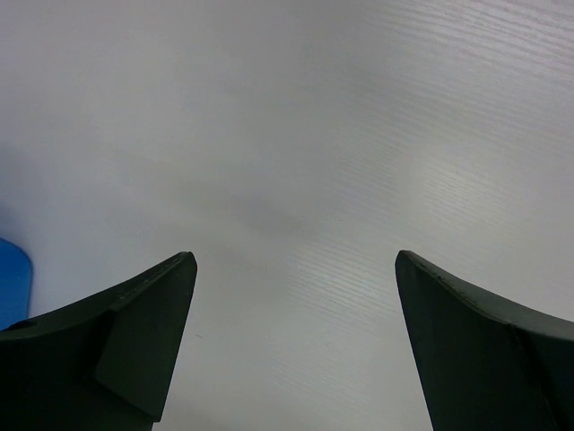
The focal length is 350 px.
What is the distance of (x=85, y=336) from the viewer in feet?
0.243

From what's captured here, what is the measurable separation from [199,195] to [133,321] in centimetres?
19.5

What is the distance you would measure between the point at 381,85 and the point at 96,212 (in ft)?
0.844

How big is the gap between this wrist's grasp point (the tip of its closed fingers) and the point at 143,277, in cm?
6.1

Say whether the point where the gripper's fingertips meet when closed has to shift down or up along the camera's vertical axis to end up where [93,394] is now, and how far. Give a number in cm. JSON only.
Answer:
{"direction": "down", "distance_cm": 2.0}

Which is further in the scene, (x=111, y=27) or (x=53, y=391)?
(x=111, y=27)

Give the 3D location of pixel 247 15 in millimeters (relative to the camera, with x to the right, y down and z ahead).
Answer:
(-30, -137, 238)

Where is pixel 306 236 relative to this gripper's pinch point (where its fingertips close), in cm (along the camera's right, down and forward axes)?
(1.0, -0.3, 12.4)

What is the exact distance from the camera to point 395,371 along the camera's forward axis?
29.1 centimetres

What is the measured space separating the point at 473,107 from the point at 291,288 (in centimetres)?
18.7

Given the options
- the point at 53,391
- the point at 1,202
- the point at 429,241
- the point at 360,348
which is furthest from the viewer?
the point at 1,202

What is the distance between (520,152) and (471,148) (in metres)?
0.031

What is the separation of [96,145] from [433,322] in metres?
0.288

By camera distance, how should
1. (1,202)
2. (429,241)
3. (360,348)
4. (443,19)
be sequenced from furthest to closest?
1. (1,202)
2. (360,348)
3. (429,241)
4. (443,19)

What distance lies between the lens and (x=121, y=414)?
8.9 centimetres

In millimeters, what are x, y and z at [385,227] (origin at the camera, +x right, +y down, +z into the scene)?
(69, 9, 259)

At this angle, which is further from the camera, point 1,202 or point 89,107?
point 1,202

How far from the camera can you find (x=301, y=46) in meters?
0.237

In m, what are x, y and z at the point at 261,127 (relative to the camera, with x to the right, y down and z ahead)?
(-0.022, -0.065, 0.258)

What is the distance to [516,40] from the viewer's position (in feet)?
0.698

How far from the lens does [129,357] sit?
0.093 metres

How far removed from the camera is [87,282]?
1.081 feet

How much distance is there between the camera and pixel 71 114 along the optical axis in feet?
0.935

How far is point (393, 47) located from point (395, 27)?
0.012 meters

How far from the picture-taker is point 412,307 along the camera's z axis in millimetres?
129

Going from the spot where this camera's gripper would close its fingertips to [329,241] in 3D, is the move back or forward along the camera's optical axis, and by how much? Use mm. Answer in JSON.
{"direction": "forward", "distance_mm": 122}

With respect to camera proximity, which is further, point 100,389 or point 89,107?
point 89,107
